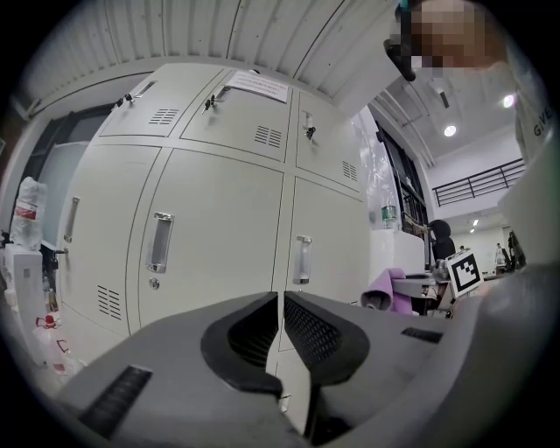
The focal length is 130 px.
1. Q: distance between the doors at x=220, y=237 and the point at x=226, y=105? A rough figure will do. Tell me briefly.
Best guess: 37 cm.
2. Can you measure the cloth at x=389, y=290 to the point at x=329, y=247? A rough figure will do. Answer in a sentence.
The distance is about 17 cm.
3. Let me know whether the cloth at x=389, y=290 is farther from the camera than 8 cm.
yep
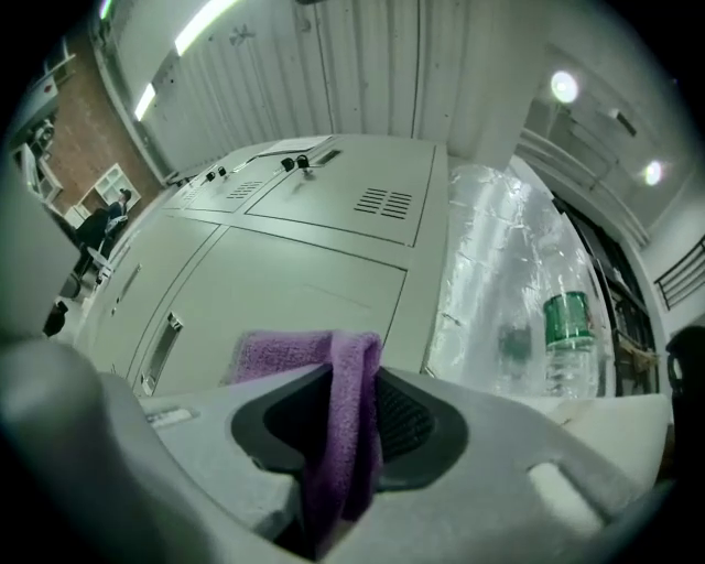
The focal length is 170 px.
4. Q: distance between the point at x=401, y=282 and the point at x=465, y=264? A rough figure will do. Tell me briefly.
Best guess: 15 cm.
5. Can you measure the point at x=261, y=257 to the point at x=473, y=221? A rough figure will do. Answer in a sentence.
The distance is about 36 cm.
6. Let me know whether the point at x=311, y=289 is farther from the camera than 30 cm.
nope
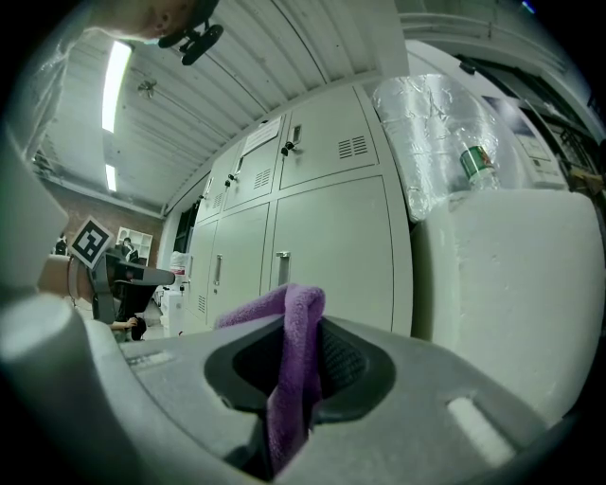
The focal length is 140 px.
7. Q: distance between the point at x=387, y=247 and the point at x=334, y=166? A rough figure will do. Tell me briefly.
Best guess: 22 cm.
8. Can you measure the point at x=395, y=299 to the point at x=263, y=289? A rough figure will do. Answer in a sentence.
The distance is about 28 cm.
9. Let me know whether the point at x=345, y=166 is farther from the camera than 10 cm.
yep
